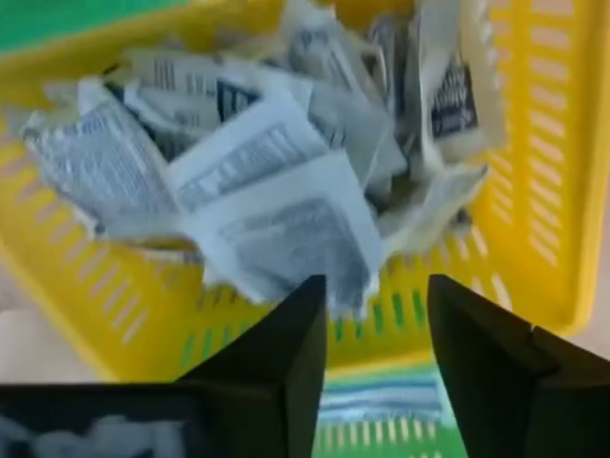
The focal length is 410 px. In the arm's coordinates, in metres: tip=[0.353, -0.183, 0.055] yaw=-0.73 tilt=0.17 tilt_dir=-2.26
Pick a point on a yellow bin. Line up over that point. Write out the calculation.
Yellow bin: pixel (122, 300)
Going straight down, the gripper lands at: (386, 284)
Error right in the image ≈ -0.086 m
Error up in the image ≈ -0.019 m
Image right, in the arm's axes = (cos(yaw), sin(yaw)) = (cos(-0.73), sin(-0.73)) = (0.745, -0.667)
Image up, in the arm's axes = (-sin(yaw), cos(yaw)) = (0.667, 0.745)
Move = error right × image right + error up × image up = -0.086 × (0.745, -0.667) + (-0.019) × (0.667, 0.745) = (-0.077, 0.043) m
Goal = tip + move = (0.353, -0.183) + (-0.077, 0.043) = (0.276, -0.140) m
Length of the move = √((-0.077)² + 0.043²) = 0.088 m
Lined up before moving (within 0.02 m)? 0.088 ≥ 0.02, so no
